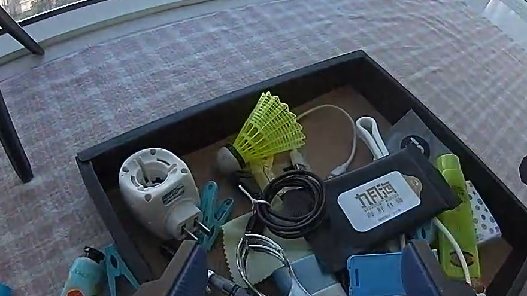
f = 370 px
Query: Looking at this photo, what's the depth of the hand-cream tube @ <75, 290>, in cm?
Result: 21.1 cm.
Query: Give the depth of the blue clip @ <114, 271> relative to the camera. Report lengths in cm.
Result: 23.7 cm.
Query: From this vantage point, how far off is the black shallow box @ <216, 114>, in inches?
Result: 12.9 in.
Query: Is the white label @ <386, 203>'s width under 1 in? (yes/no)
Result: No.
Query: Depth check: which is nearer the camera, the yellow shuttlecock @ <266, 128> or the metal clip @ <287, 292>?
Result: The metal clip.
